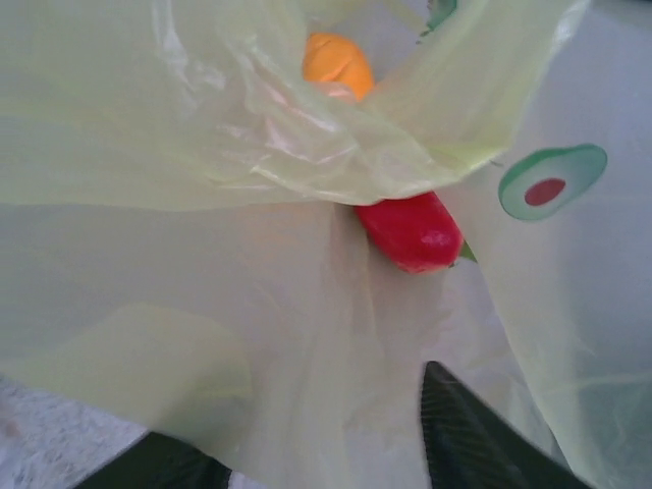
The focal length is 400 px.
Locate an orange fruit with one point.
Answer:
(338, 63)

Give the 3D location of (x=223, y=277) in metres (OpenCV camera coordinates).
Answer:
(-0.051, 0.016, 0.201)

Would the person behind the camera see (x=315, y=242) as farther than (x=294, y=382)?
Yes

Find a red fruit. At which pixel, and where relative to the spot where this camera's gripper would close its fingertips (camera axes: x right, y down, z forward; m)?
(413, 230), offset (0.050, -0.042, 0.135)

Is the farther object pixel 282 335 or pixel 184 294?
pixel 282 335

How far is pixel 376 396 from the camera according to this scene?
0.812 feet

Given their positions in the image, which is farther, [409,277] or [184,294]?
[409,277]

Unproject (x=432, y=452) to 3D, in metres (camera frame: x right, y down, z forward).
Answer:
(0.023, 0.045, 0.086)

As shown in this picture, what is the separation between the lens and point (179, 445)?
60mm

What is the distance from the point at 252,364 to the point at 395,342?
0.356 feet

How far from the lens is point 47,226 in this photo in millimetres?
166

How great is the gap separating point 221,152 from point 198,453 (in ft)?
0.556

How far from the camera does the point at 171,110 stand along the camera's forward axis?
20.0cm

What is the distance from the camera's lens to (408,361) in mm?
270

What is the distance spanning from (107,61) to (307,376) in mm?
188

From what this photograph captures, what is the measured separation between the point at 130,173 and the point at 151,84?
0.156 ft

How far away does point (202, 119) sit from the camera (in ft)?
0.678

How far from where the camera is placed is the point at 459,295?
320 millimetres

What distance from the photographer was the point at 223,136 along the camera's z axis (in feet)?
0.689
